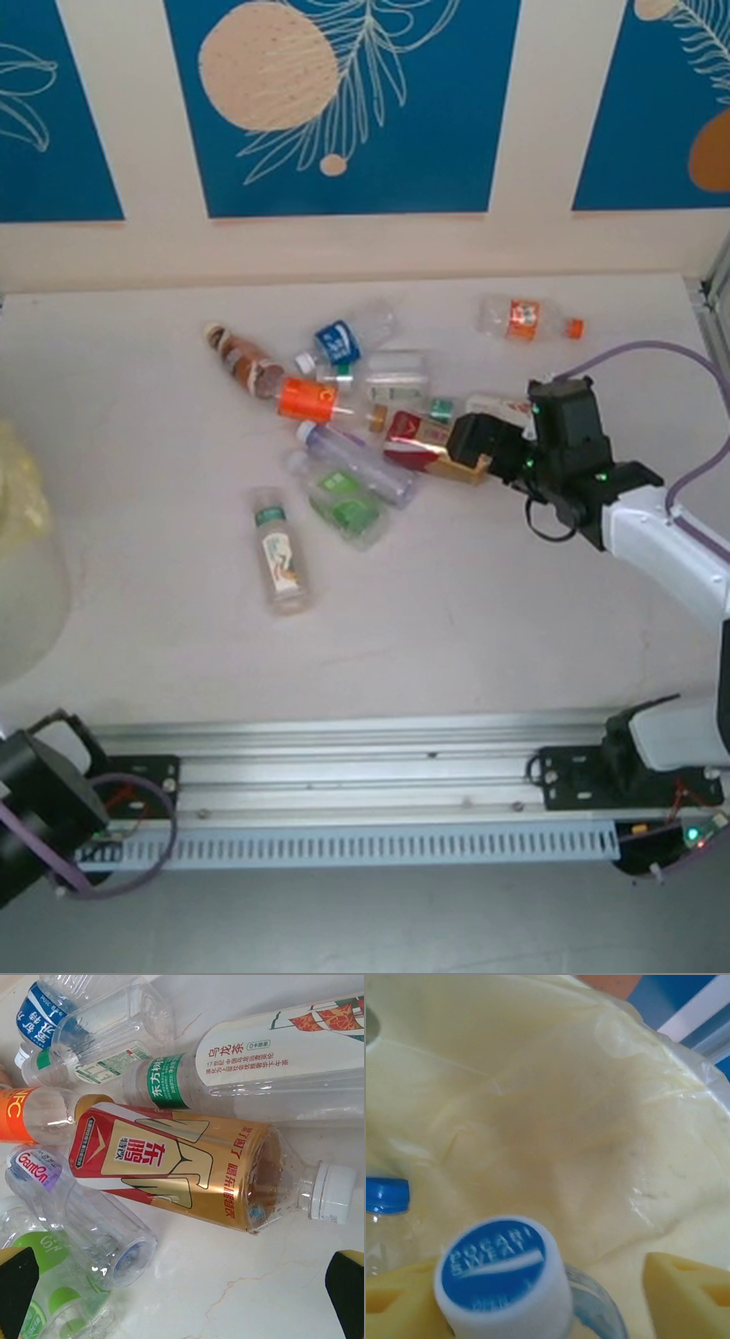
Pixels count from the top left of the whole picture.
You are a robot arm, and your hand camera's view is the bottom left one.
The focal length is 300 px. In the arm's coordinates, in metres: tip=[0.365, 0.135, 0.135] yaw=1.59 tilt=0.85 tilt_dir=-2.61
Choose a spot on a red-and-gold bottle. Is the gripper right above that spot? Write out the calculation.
Red-and-gold bottle: at (171, 1161)
Where the gripper would land: (271, 1247)
Gap right in the picture ≈ -0.038 m
Gap up in the picture ≈ 0.050 m
Picture right, in the arm's axes = (cos(yaw), sin(yaw)) = (cos(1.59), sin(1.59)) = (-0.019, 1.000)
Picture up, in the arm's axes = (-sin(yaw), cos(yaw)) = (-1.000, -0.019)
Move = gap right * picture right + gap up * picture up = -0.038 * (-0.019, 1.000) + 0.050 * (-1.000, -0.019) = (-0.049, -0.039) m
Target = tip + move = (0.365, 0.135) + (-0.049, -0.039) = (0.316, 0.096) m
Distance to move = sqrt((-0.049)^2 + (-0.039)^2) = 0.063 m
Lined up (within 0.02 m)? 0.063 >= 0.02, so no
